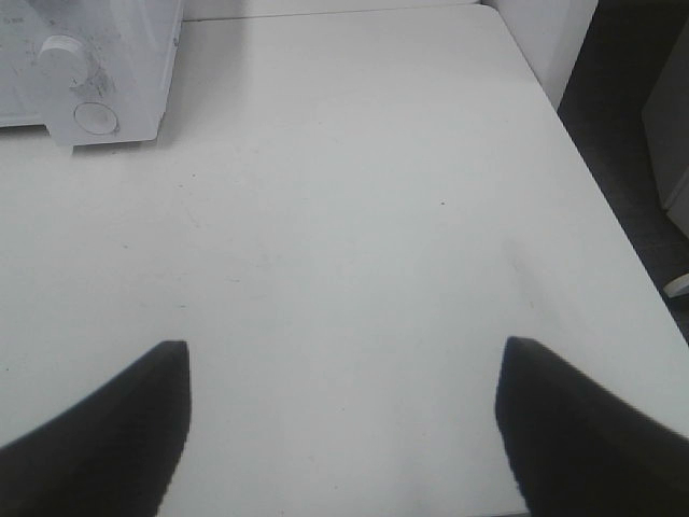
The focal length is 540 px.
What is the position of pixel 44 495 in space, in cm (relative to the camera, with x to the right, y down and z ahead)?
(-3.5, 3.0, 6.3)

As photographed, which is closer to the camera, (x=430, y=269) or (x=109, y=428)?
(x=109, y=428)

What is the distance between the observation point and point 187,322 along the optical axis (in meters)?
0.400

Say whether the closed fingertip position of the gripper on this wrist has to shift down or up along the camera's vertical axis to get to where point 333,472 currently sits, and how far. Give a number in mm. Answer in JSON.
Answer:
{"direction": "down", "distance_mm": 112}

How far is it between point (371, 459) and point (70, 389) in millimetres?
207

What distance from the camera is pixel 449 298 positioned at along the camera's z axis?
41.2cm

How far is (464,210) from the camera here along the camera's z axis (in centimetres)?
47.1

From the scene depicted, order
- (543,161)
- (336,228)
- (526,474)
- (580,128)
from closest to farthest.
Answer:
(526,474) < (336,228) < (543,161) < (580,128)

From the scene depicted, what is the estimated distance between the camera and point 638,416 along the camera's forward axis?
8.6 centimetres

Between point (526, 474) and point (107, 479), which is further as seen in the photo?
point (526, 474)

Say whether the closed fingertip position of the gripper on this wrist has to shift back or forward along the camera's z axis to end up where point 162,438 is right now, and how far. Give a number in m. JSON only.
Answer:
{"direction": "back", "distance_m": 0.019}

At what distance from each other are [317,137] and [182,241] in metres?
0.172

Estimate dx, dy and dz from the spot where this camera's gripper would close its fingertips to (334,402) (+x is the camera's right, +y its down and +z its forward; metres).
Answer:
(-0.007, 0.078, 0.240)

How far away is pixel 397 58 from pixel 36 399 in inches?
19.24

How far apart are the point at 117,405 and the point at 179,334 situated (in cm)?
32.1

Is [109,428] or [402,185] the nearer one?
[109,428]

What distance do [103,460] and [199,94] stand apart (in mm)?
549

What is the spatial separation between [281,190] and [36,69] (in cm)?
21.7

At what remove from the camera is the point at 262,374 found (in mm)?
373

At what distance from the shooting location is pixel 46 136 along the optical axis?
1.756 ft

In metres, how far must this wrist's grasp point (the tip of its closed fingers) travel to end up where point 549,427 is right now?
0.043

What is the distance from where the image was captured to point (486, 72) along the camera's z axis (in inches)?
23.88

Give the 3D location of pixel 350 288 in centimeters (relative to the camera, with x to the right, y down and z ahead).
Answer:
(0.4, 3.8, 41.9)

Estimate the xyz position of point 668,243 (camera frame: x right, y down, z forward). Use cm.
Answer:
(80.0, 1.2, 134.7)

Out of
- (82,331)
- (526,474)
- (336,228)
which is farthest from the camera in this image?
(336,228)

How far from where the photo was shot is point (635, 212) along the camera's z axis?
4.631 ft

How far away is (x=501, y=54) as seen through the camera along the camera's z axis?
0.629 m
